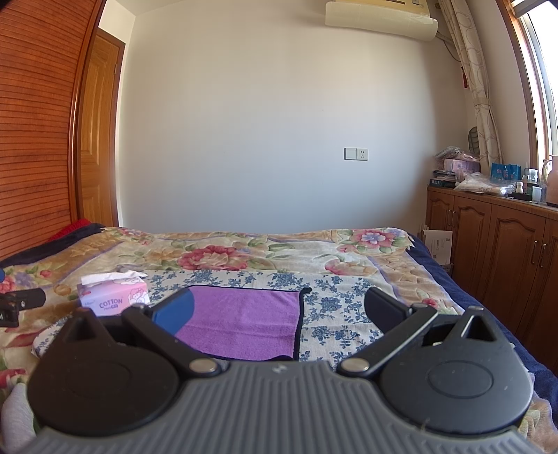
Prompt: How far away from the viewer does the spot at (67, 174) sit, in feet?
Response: Approximately 2.8 feet.

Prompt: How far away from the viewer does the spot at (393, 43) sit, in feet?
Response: Approximately 4.9 feet.

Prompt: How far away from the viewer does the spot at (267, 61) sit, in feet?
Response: Approximately 5.3 feet.

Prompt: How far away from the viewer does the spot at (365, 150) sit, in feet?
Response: Approximately 5.6 feet.

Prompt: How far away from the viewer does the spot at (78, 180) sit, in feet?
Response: Approximately 3.0 feet.

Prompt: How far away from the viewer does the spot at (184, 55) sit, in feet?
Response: Approximately 5.3 feet.

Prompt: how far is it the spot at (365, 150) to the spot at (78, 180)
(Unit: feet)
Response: Approximately 5.8 feet.

